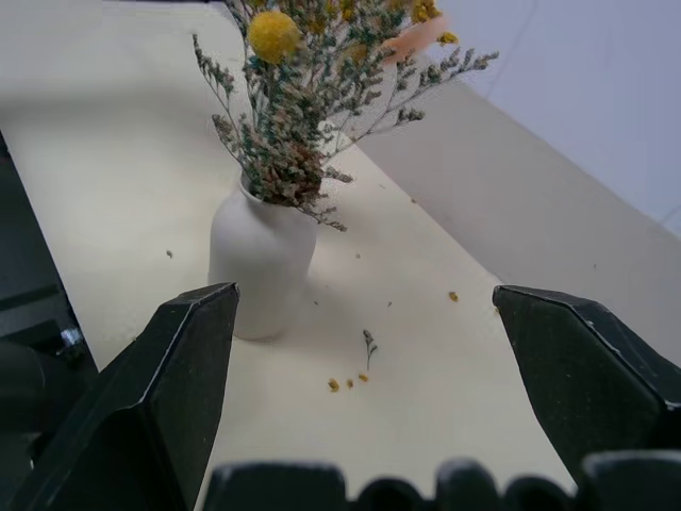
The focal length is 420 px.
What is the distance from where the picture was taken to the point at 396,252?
487 millimetres

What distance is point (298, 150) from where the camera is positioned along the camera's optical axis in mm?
239

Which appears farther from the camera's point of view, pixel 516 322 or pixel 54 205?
pixel 54 205

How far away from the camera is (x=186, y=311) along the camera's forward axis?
7.5 centimetres

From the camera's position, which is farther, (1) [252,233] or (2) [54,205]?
(2) [54,205]

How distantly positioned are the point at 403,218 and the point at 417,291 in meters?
0.11

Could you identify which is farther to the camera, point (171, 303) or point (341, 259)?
point (341, 259)

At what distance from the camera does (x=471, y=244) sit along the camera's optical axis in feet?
1.77

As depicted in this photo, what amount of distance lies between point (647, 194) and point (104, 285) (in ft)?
2.47

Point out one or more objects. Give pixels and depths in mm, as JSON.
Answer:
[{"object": "short vase", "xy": [262, 258], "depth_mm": 279}]

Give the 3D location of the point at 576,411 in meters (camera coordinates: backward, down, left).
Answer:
(-0.073, 0.028, -0.042)

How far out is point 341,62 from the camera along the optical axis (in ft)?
0.72

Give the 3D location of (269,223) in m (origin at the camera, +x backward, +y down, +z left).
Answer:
(-0.273, -0.020, 0.043)

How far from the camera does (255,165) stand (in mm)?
248

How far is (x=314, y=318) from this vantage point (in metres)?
0.39

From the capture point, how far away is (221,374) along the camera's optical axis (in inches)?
3.56

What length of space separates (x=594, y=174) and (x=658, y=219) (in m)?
0.12

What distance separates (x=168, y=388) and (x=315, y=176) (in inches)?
8.04
